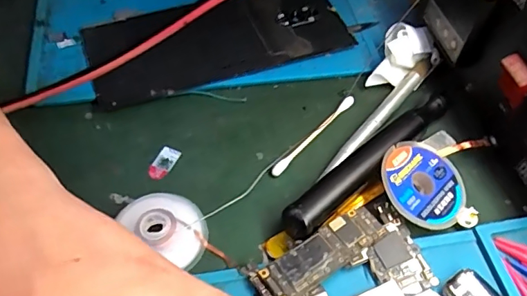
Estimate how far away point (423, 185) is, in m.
0.241
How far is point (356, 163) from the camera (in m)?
0.244
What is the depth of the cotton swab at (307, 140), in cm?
27.1
